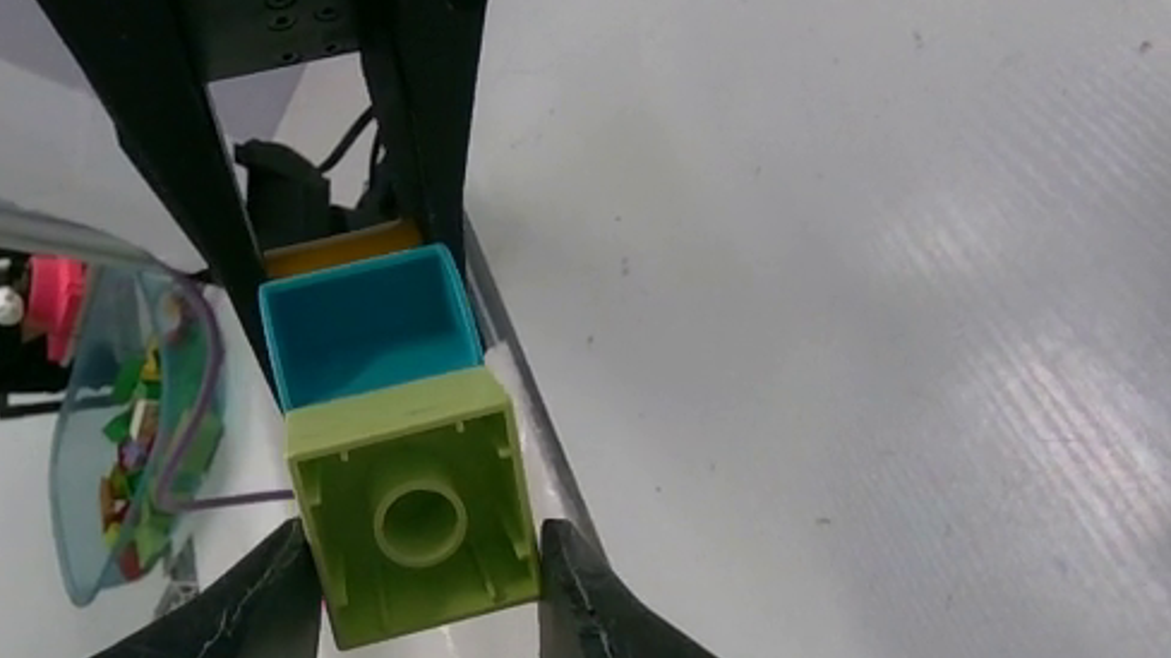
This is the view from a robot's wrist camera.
* **camera-to-lime green brick located at column 406, row 471 distance (cm):** 13.0
* **estimated width of the lime green brick located at column 406, row 471 (cm):** 3.1
